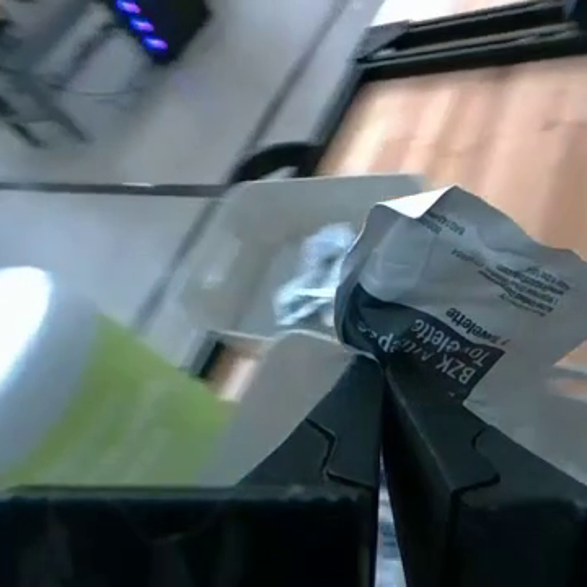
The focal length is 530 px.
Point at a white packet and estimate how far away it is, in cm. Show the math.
Pixel: (467, 302)
Opposite edges: (357, 241), (561, 357)
Apparent size = √((561 - 357)² + (357 - 241)²) = 235 px
Physical size ≈ 4.9 cm
Depth = focal length · physical size / apparent size = 530 · 4.9 / 235 = 11.1 cm
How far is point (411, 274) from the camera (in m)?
0.10
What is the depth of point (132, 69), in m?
3.47
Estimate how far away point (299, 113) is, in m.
2.30
